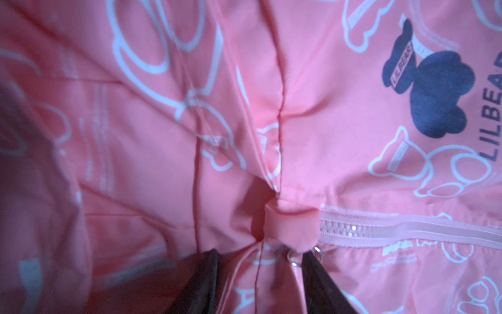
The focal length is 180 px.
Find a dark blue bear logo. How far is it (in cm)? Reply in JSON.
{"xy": [441, 79], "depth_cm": 10.2}
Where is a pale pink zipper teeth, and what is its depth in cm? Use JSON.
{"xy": [346, 230], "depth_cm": 9.6}
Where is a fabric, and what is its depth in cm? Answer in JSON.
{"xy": [253, 130], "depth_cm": 7.7}
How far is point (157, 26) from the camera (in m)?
0.064
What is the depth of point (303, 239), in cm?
8.4
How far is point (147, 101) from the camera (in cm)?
6.9
